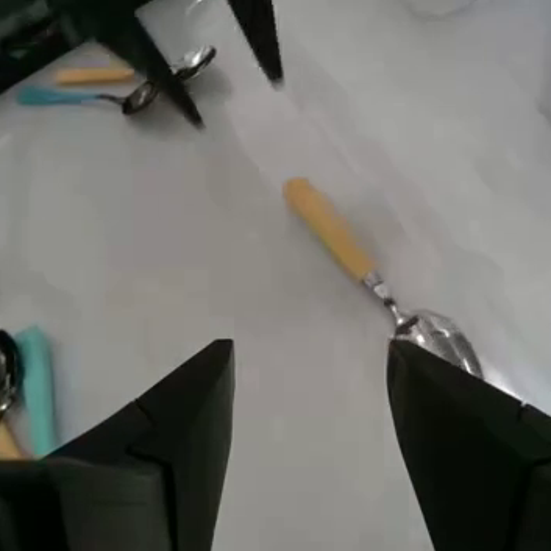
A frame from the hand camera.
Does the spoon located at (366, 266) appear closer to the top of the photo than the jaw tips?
yes

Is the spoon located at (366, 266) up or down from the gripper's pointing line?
down

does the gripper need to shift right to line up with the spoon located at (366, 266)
yes

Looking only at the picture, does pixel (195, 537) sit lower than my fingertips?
yes

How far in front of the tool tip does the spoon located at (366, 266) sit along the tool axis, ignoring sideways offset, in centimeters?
~20.3 cm

